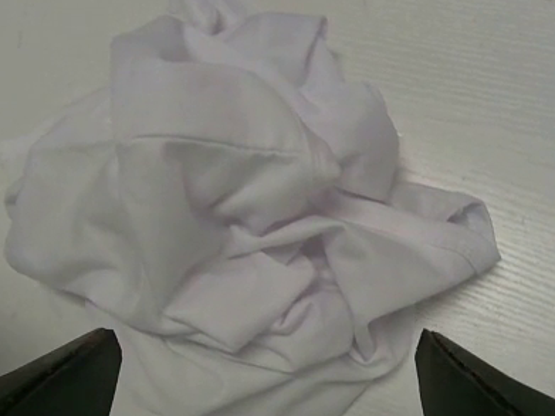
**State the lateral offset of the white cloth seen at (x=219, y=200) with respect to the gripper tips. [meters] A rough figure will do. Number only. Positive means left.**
+0.03

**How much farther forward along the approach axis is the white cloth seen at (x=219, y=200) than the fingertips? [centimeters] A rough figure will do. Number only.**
11

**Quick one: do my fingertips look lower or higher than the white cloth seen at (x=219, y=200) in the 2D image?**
lower

